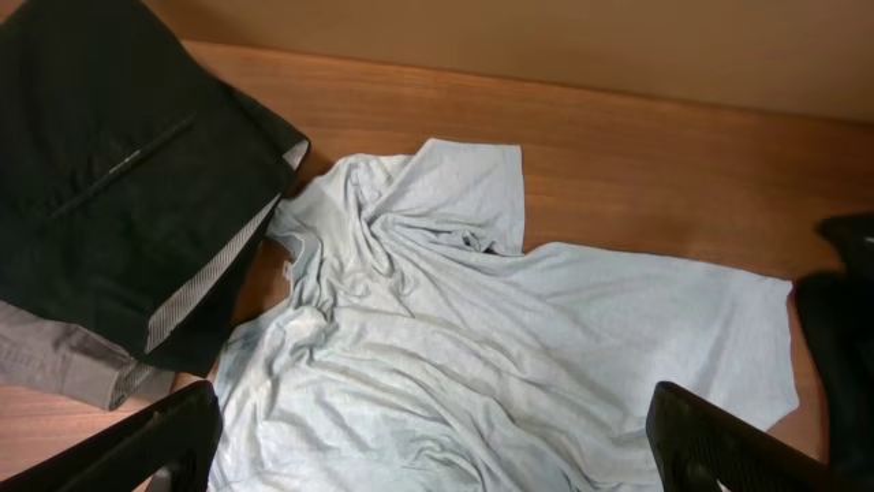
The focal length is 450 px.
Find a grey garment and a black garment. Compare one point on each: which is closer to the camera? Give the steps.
Grey garment: at (456, 361), depth ≈ 45.6 cm
Black garment: at (144, 168), depth ≈ 34.9 cm
Compare the depths: 34.9 < 45.6
Closer: black garment
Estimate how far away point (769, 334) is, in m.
0.53
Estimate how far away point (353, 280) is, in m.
0.46
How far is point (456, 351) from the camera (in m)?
0.46
